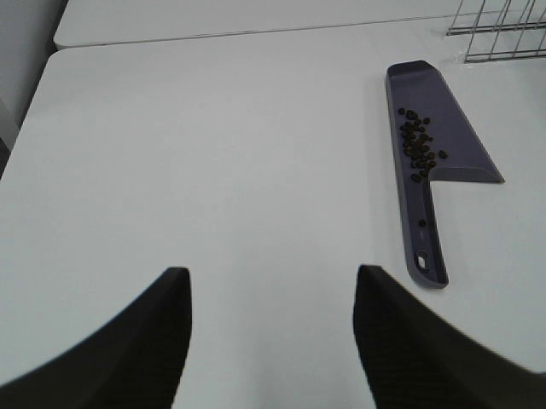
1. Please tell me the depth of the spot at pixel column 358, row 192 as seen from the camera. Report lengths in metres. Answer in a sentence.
The z-distance from the camera to the spot at pixel column 358, row 192 is 0.472 metres.
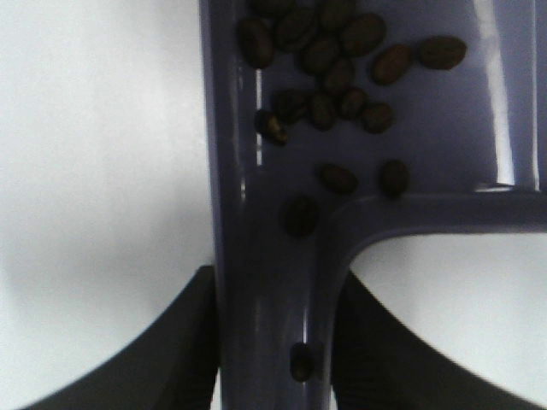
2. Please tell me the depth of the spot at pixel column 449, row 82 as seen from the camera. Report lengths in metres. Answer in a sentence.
The z-distance from the camera to the spot at pixel column 449, row 82 is 0.114 metres.
